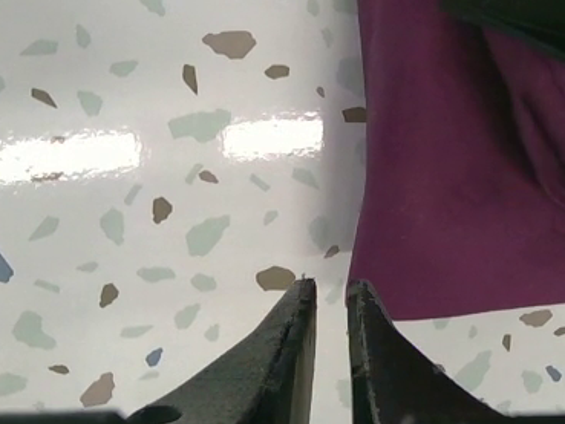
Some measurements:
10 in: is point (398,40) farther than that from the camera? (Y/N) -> N
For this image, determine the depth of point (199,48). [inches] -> 9.8
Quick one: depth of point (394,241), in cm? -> 24.1
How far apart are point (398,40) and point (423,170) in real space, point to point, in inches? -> 2.0
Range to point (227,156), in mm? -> 269
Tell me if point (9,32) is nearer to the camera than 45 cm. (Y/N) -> Y
